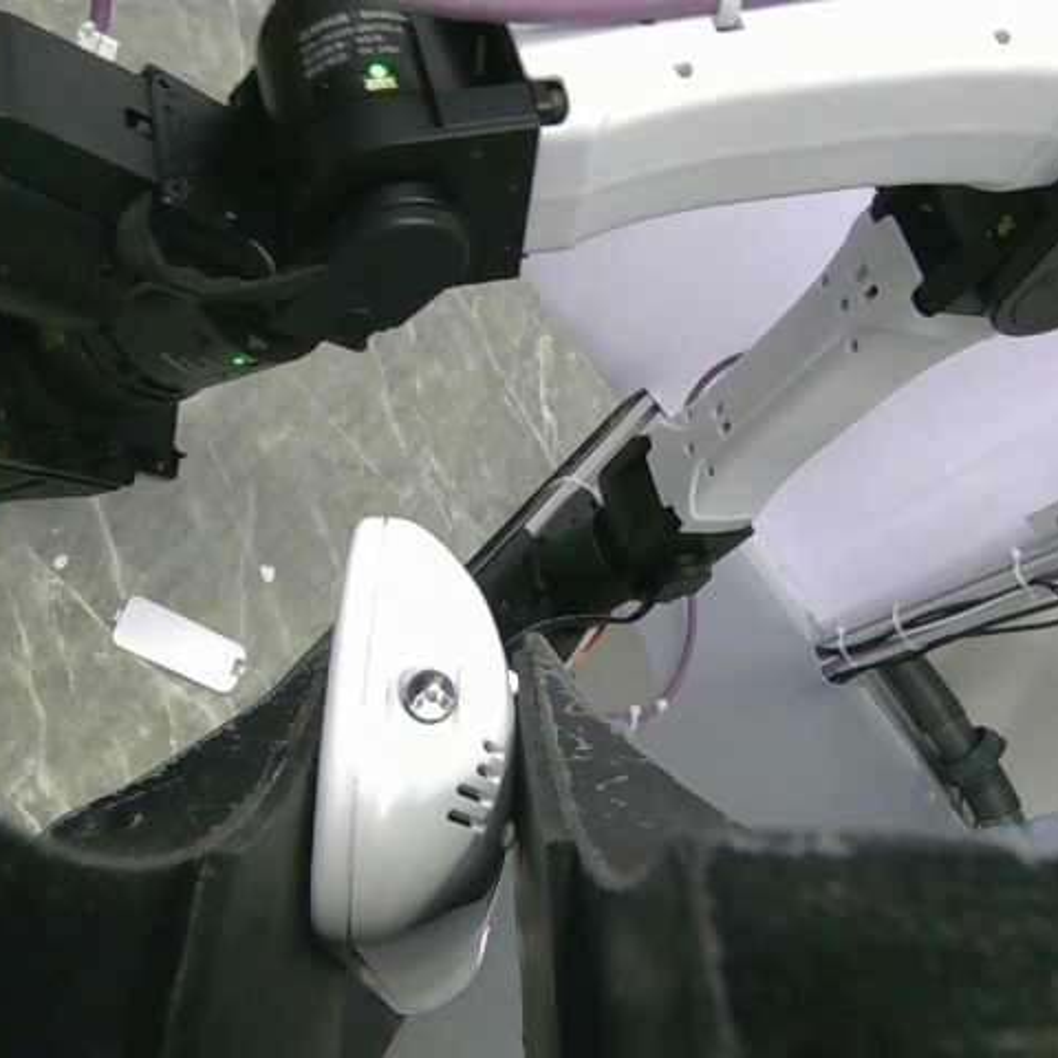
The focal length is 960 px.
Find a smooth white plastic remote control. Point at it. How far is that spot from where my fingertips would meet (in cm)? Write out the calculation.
Where the fingertips would meet: pixel (445, 647), depth ≈ 14.9 cm
Smooth white plastic remote control: pixel (402, 849), depth ≈ 9.0 cm
Forward = object depth - fingertip depth = 9.0 - 14.9 = -5.9 cm
Right of the fingertips ≈ -0.2 cm
Down from the fingertips ≈ 1.2 cm
Straight-line distance = √(forward² + right² + down²) = √((-5.9)² + (-0.2)² + 1.2²) = 6.0 cm
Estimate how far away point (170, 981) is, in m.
0.054
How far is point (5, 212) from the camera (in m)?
0.221
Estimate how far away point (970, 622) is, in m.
0.782
